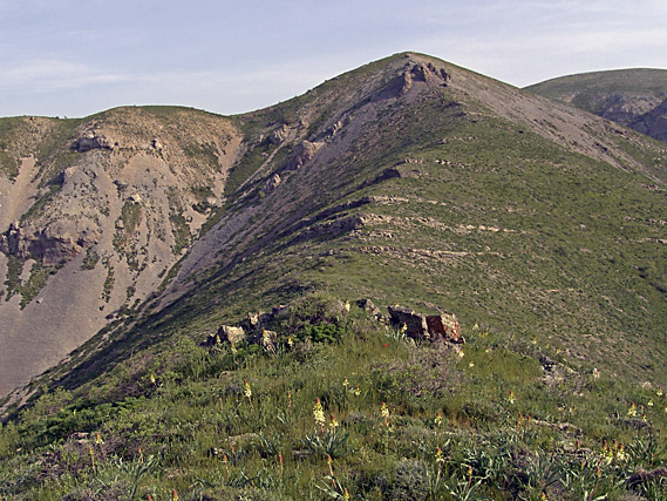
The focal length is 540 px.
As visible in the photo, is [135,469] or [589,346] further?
[589,346]

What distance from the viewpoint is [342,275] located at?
2896 centimetres

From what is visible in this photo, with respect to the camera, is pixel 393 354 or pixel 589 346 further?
pixel 589 346

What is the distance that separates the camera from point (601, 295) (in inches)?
1568

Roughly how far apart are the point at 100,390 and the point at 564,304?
30.2 m

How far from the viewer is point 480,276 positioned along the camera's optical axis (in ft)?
121

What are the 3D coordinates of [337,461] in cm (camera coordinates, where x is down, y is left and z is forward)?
(267, -3, 674)

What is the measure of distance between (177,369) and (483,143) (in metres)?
57.4

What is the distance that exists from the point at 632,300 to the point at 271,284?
25.9 meters

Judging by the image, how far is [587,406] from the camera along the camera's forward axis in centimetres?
959

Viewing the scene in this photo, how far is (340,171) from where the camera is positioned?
72.3 meters

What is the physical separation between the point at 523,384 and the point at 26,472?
866 cm

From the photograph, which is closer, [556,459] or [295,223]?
[556,459]

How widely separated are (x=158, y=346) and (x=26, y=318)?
55.9 meters

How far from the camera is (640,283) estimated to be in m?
43.3

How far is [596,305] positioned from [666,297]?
8.20 metres

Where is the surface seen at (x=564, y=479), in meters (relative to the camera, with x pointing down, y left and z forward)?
(2.67, -2.65, 6.45)

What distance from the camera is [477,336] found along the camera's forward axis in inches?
545

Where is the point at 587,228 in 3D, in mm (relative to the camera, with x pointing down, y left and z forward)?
(-1798, -21658, 49289)

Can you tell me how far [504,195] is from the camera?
170 feet

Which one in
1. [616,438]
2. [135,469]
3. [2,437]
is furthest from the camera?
[2,437]

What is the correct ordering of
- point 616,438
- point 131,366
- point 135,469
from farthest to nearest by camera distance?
point 131,366, point 616,438, point 135,469

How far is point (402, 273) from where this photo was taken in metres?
32.9
